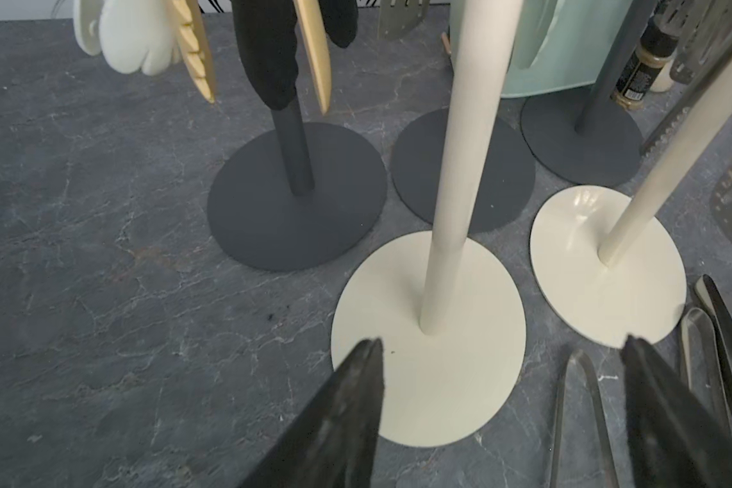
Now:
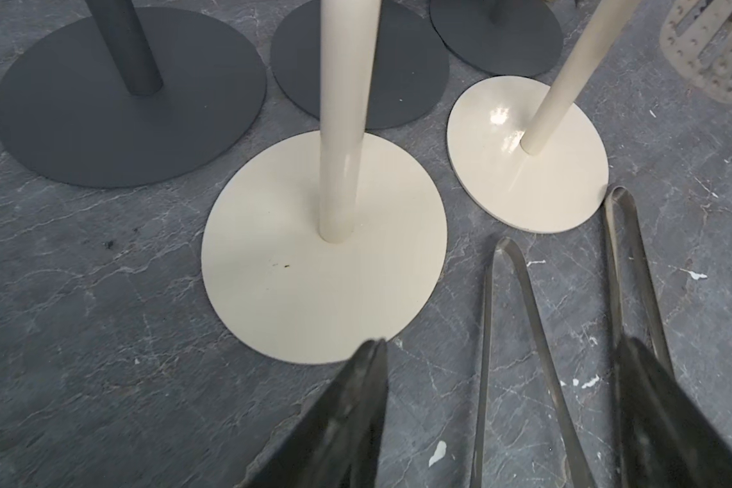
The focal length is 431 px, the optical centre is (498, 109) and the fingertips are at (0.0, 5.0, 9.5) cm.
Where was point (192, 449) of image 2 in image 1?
out of view
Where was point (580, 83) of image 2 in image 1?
[659, 201]
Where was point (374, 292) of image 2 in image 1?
[459, 385]
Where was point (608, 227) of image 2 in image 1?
[683, 350]
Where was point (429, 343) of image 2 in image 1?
[504, 443]
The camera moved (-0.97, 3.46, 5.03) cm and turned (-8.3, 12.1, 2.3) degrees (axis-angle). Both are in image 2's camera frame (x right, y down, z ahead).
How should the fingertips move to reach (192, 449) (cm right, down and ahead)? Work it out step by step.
Same point in image 1: out of view, so can't triangulate
Estimated depth ≈ 19.6 cm
Right of the camera ≈ -14.0 cm
Down from the camera ≈ 14.5 cm
From the fingertips = (right, down, depth) - fingertips = (-14.0, 14.5, 19.6) - (0.0, 5.0, 9.5) = (-14.0, 9.5, 10.1) cm
If I closed now, would that point be between the fingertips? no
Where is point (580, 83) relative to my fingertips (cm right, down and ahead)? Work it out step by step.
Same point in image 1: (659, 201)
Lens distortion: small, but non-square pixels can throw off triangulation
Estimated depth ≈ 28.9 cm
Right of the camera = (x - centre x) * depth / focal length = (580 - 498) * 28.9 / 431 = 5.5 cm
Down from the camera = (y - centre y) * depth / focal length = (83 - 109) * 28.9 / 431 = -1.7 cm
From the fingertips = (right, down, depth) - fingertips = (5.5, -1.7, 28.9) - (0.0, 5.0, 9.5) = (5.5, -6.7, 19.4) cm
If I closed now, would that point be between the fingertips? no
